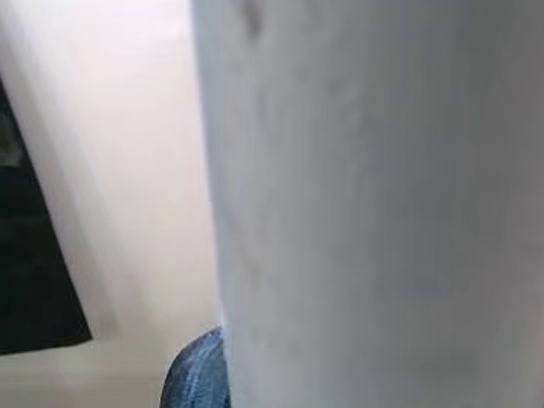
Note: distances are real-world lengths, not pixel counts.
- the spot at (x=38, y=326) / the spot at (x=233, y=72) distance: 83.2 centimetres
- larger camera distance the spot at (x=233, y=72) or the spot at (x=46, y=83): the spot at (x=46, y=83)
- the spot at (x=38, y=326) depth (from camera): 81.3 centimetres
- z offset the spot at (x=60, y=346) from the spot at (x=437, y=346): 78.3 centimetres
- lens-to-spot at (x=57, y=173) distance: 72.9 centimetres
- the spot at (x=373, y=356) distance from viewpoint: 5.8 centimetres
- measured distance the spot at (x=46, y=83) to the spot at (x=373, y=356): 65.8 centimetres
